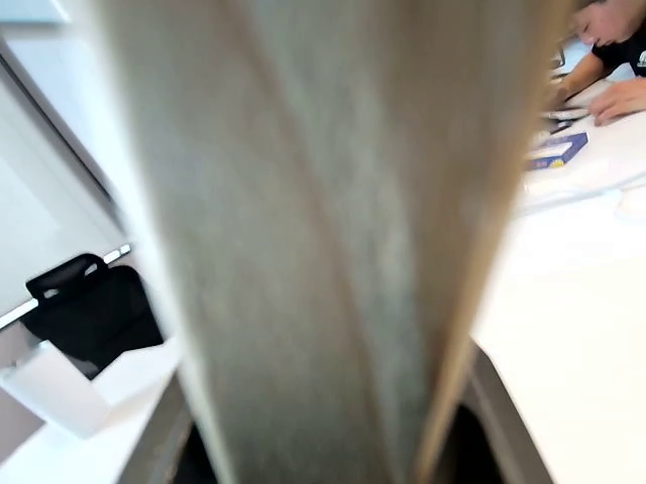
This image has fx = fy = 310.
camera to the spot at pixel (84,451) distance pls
495 mm
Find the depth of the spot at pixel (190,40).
39 mm
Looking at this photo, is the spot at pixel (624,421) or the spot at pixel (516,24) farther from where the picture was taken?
The spot at pixel (624,421)
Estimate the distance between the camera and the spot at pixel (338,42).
40 mm
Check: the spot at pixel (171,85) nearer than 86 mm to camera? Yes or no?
Yes
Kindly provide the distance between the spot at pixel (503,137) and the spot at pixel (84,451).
702 mm
